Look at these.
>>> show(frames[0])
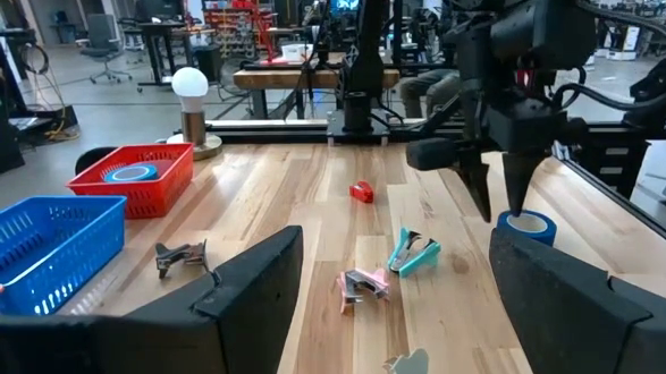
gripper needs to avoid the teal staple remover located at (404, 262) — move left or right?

Left

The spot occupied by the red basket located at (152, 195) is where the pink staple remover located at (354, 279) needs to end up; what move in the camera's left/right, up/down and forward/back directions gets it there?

Left 25.9 cm; up 7.7 cm; forward 11.5 cm

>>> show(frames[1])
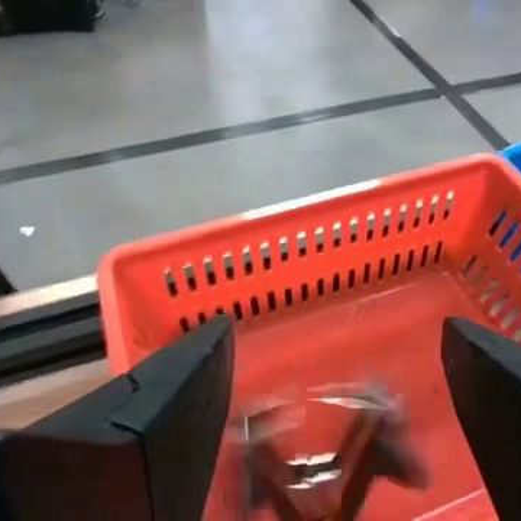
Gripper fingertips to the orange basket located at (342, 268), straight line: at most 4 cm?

No

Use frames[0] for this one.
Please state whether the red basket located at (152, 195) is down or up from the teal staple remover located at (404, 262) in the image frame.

Up

